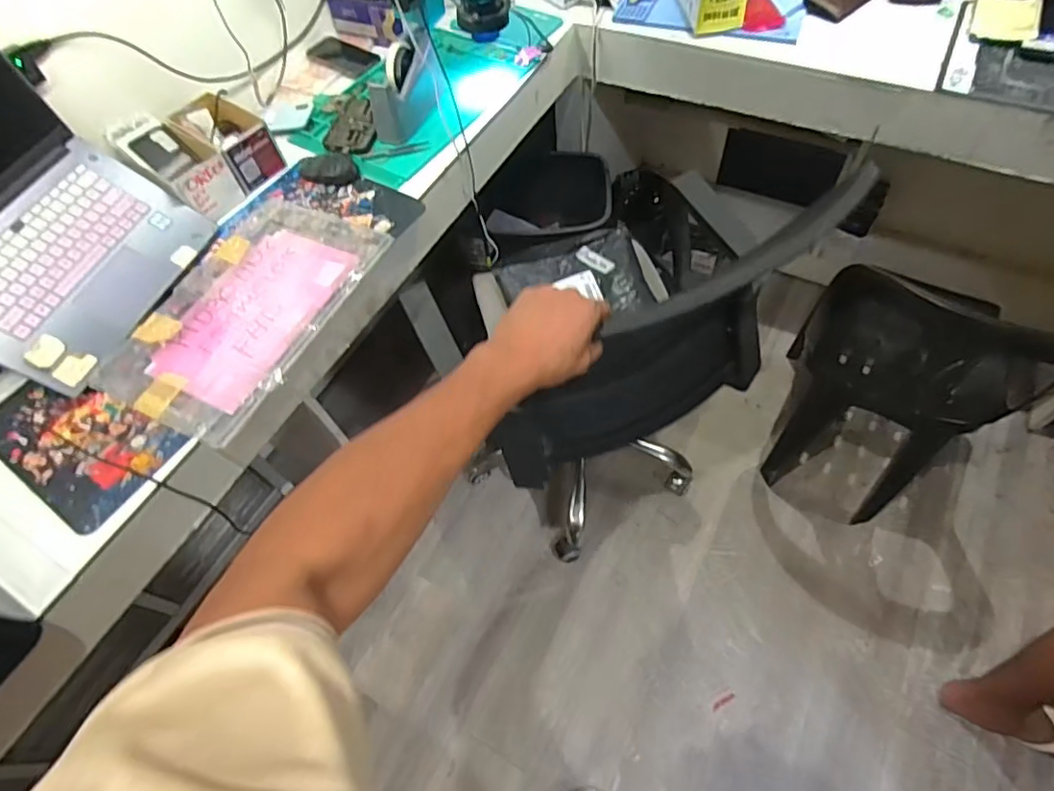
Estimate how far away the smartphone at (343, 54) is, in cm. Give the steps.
Edge pixels: (306, 52), (380, 60)
True size parallel to the image plane ≈ 16.3 cm
Size in pixels = √((380 - 306)² + (60 - 52)²) = 74 px
Focal length ≈ 570 px
Depth = focal length × true size / size in pixels = 570 × 16.3 / 74 = 125.6 cm
